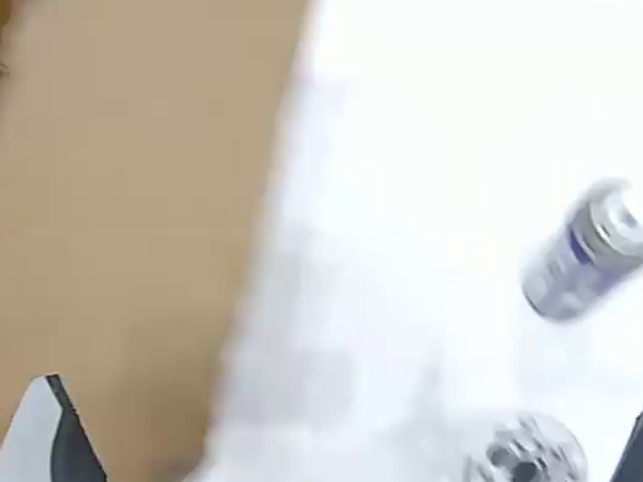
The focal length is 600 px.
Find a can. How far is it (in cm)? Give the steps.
Position in the image: (612, 232)
Edges: (561, 229), (624, 279)
Size in pixels = √((624 - 561)² + (279 - 229)²) = 80 px
Real size ≈ 3.8 cm
Distance = focal length × real size / size in pixels = 600 × 3.8 / 80 = 28.5 cm
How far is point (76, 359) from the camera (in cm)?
17.7
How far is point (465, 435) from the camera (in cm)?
34.3
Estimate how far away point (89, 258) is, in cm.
18.5
